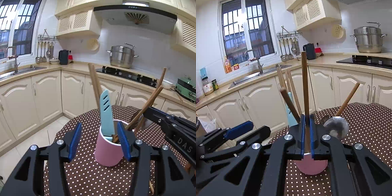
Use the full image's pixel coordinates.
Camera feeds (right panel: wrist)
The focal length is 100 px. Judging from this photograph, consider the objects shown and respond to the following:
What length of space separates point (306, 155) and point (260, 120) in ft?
3.485

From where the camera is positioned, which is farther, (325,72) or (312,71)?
(312,71)

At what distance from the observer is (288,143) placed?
0.246 ft

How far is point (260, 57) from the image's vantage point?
1.486 metres

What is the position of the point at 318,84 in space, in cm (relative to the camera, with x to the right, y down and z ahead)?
(27.4, -15.0, 114.1)

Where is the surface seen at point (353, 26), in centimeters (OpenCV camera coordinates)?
(68.2, -85.3, 86.8)

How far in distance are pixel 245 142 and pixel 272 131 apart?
3.953 ft

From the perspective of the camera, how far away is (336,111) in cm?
37.8

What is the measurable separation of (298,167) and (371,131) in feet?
0.764

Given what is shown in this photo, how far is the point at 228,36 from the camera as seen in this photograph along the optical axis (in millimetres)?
1177

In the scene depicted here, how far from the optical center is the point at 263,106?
1087 mm

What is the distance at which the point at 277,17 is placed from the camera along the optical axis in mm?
1293

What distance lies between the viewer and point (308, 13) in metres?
1.053

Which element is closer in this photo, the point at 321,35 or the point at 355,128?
the point at 355,128

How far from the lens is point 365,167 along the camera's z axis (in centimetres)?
4.0

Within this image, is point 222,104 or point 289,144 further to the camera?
point 222,104

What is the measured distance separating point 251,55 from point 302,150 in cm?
162.3
